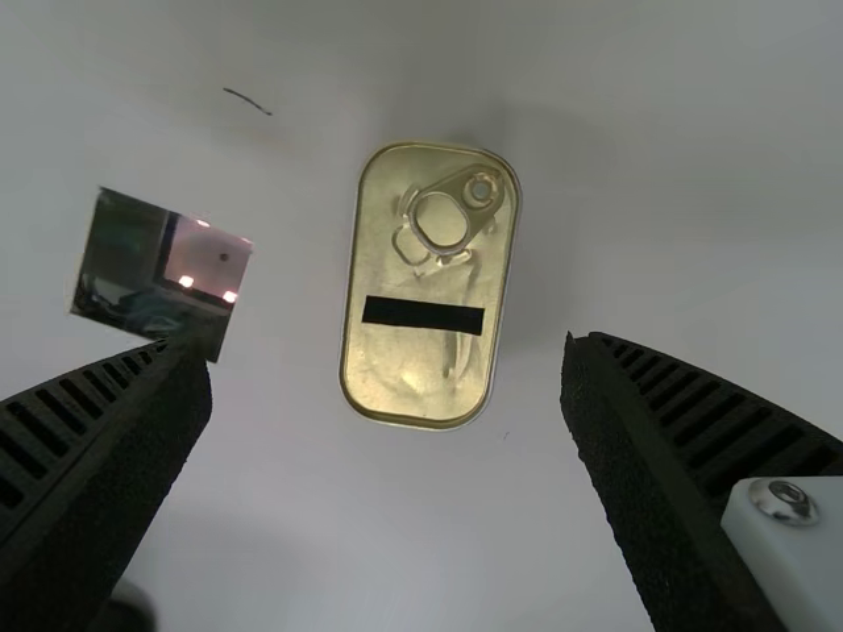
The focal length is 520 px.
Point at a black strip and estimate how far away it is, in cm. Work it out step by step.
Pixel: (382, 310)
Edge pixels: (363, 308), (481, 322)
Apparent size = √((481 - 363)² + (322 - 308)²) = 119 px
Actual size ≈ 4.2 cm
Depth = focal length · actual size / apparent size = 520 · 4.2 / 119 = 18.4 cm
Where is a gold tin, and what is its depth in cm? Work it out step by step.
Pixel: (437, 204)
Edge pixels: (406, 424), (446, 145)
Apparent size = √((446 - 406)² + (424 - 145)²) = 282 px
Actual size ≈ 9.9 cm
Depth = focal length · actual size / apparent size = 520 · 9.9 / 282 = 18.3 cm
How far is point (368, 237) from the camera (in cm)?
17.8
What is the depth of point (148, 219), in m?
0.228
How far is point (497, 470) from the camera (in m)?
0.249
